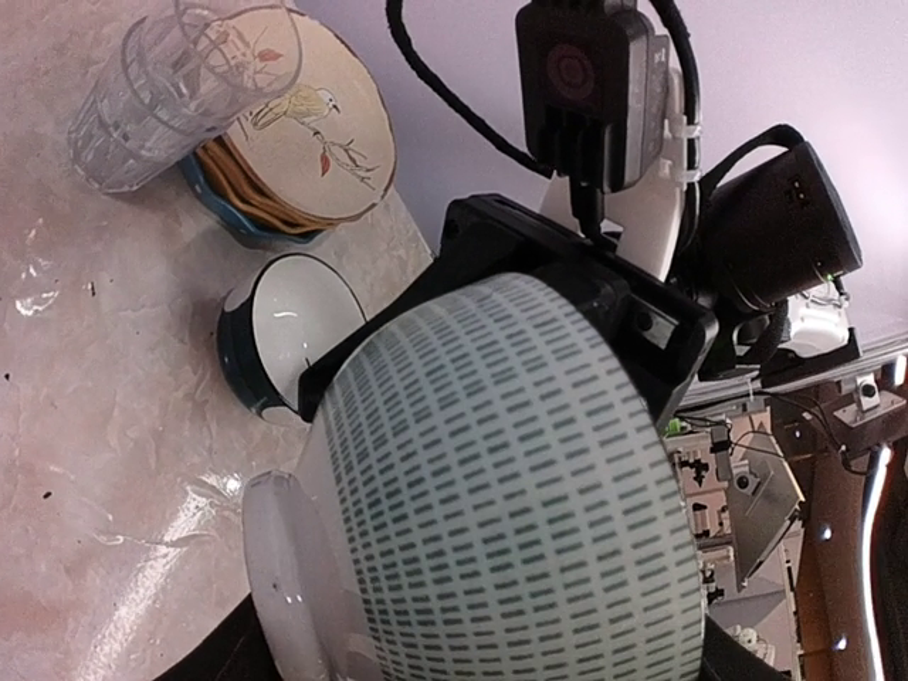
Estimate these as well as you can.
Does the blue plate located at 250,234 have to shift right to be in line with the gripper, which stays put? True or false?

true

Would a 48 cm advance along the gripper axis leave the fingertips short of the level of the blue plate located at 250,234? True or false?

false

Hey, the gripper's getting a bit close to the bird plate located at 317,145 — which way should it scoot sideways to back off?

right

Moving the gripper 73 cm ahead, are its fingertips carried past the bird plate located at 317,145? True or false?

true

